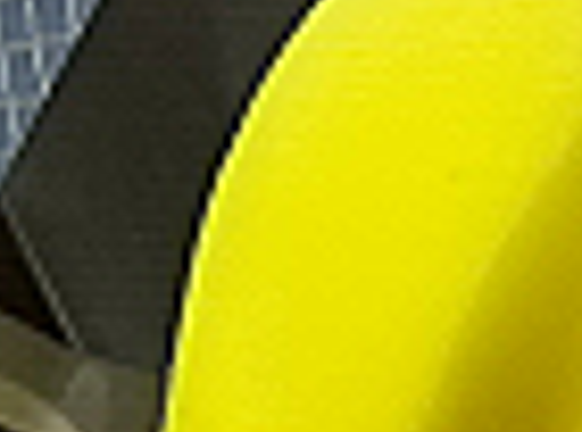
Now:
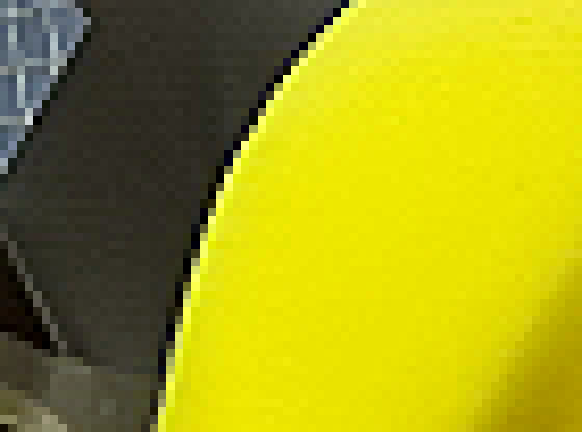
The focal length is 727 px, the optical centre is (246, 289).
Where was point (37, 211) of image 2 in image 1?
[48, 193]
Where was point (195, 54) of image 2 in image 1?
out of view
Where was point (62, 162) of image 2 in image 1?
[75, 137]
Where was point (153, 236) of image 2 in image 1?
[176, 219]
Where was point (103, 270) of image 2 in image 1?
[121, 258]
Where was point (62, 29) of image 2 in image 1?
out of view
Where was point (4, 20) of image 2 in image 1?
out of view
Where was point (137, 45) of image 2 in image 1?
out of view
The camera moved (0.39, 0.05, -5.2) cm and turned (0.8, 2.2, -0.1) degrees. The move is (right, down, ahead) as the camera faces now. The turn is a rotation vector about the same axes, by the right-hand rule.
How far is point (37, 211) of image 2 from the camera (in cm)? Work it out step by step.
Match in image 1: (48, 193)
Lens distortion: small
Corrected for the turn = (48, 193) rotated by (-0.8, -2.2, 0.1) degrees = (18, 202)
Parallax in x = 18 - 37 = -19 px
Pixels from centre = 18 - 246 = -228 px
Depth = (focal length × move right - pixels from centre × move ahead) / parallax = (727 × 0.39 - (-228) × (-5.2)) / (-19) = (283.53 - 1185.6) / (-19) = -902.07 / (-19) = 47.5 cm
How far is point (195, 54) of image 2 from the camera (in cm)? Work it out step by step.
Match in image 1: out of view, so can't triangulate
Depth by eye ≈ 33.0 cm
